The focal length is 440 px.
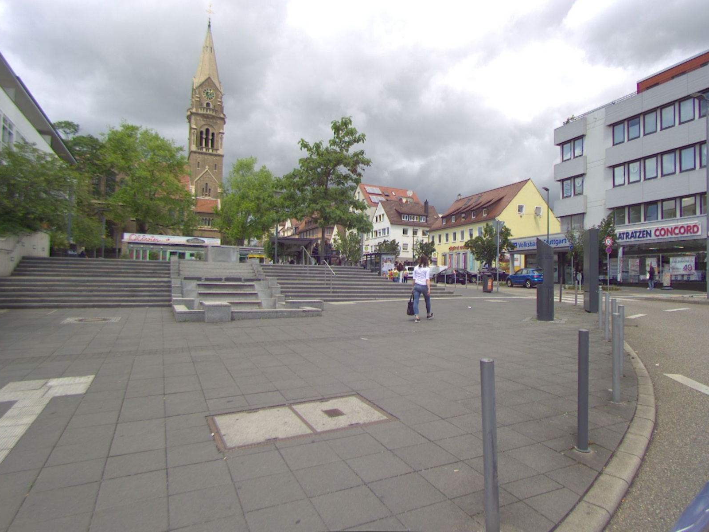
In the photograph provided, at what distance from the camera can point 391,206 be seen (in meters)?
78.8

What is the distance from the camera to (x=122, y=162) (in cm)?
5974

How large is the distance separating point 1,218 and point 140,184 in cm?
4628

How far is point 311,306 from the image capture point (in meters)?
13.1

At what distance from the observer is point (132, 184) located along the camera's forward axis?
65.0 meters

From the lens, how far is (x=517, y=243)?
134 ft

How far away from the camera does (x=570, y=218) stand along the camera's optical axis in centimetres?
4231

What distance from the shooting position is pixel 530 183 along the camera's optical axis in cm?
5813

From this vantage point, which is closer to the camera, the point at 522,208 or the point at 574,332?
the point at 574,332

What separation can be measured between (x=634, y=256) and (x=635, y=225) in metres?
3.98

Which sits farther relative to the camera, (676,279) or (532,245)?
(532,245)

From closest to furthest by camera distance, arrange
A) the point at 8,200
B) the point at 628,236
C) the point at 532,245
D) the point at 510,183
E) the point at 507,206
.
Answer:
the point at 8,200 → the point at 628,236 → the point at 532,245 → the point at 507,206 → the point at 510,183

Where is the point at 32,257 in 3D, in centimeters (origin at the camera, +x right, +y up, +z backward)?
(-1241, 31, -1747)

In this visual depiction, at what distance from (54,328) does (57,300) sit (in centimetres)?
514

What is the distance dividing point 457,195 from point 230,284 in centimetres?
6125

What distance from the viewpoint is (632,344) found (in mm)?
7989

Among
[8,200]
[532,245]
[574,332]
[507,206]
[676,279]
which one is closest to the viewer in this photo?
[574,332]

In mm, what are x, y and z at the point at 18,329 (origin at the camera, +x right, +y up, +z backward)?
(-7044, -1277, -9533)

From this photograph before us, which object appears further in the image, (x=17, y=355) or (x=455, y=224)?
(x=455, y=224)

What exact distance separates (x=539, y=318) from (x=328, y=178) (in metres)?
15.0

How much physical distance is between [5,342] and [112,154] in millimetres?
61354

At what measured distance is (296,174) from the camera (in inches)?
903

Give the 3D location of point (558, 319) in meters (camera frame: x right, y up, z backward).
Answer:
(5.40, -1.37, -11.48)
